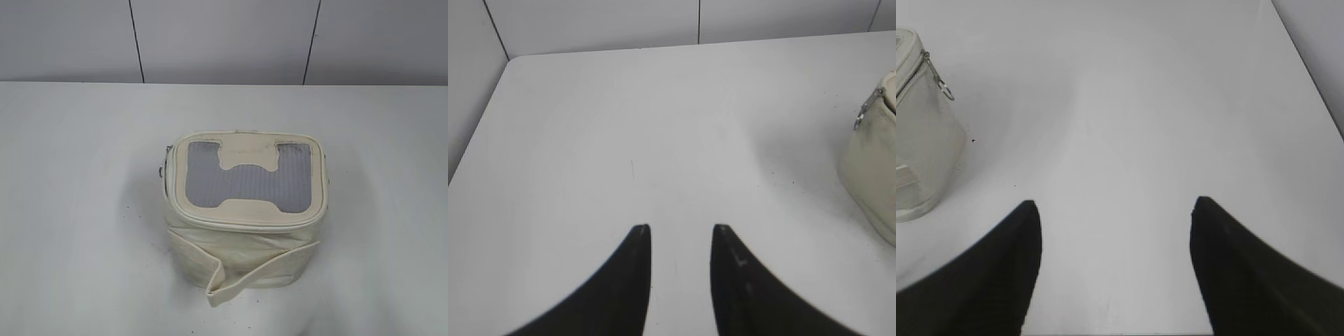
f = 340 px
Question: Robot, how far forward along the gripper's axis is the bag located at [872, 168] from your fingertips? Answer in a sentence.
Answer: For the fingertips to be even with the bag located at [872, 168], the arm must advance 9.7 inches.

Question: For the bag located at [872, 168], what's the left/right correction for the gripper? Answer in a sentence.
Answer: To line the gripper up with the bag located at [872, 168], it needs to move 8.4 inches right.

